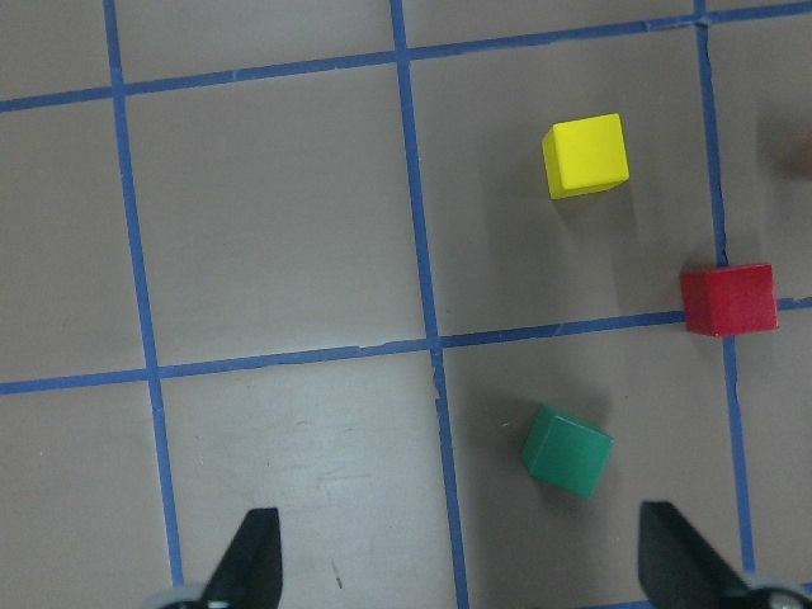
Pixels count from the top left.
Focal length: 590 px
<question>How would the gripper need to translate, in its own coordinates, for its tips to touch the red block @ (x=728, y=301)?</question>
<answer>0.219 m to the right, 0.031 m up and 0.277 m forward.</answer>
